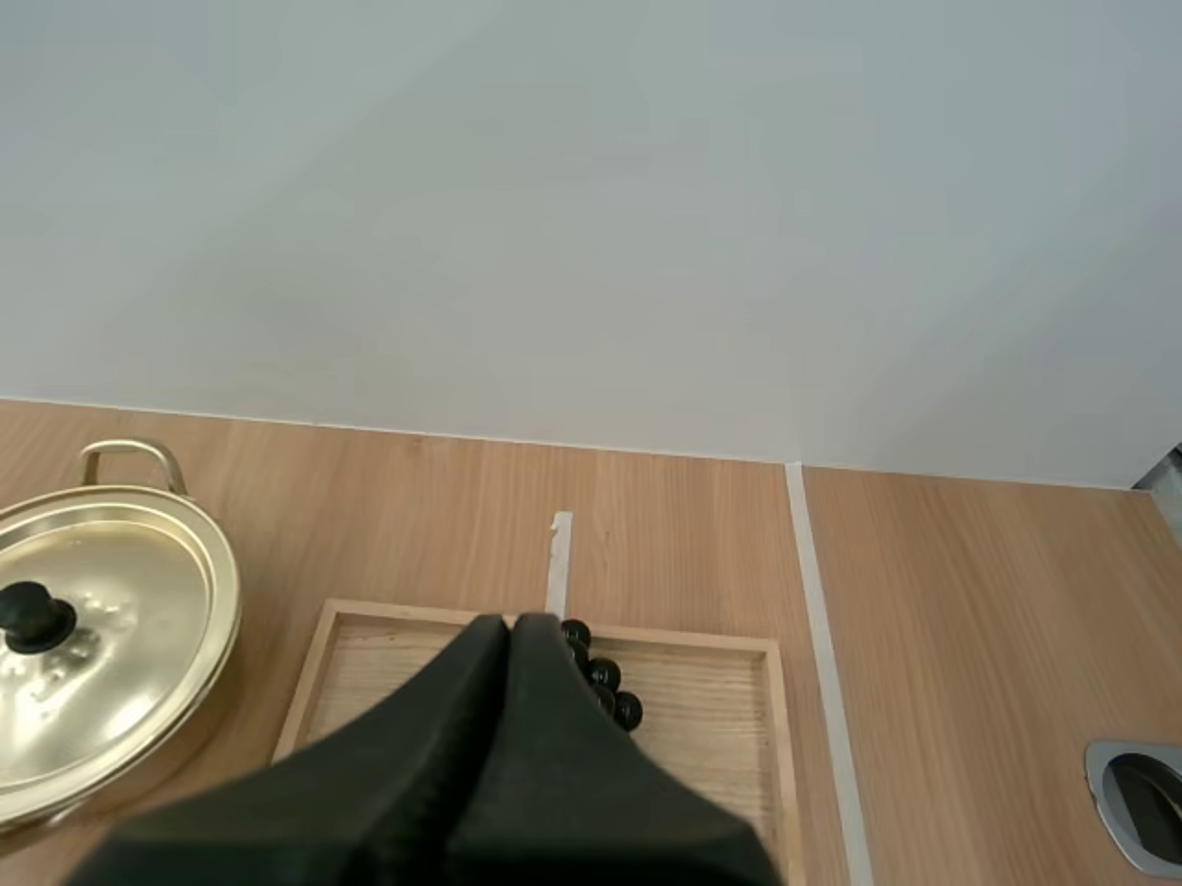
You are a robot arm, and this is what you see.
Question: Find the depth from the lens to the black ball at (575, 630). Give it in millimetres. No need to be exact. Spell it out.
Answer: three hundred eighty-seven millimetres

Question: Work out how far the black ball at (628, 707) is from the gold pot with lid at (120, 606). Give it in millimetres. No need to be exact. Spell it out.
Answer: two hundred fifty-six millimetres

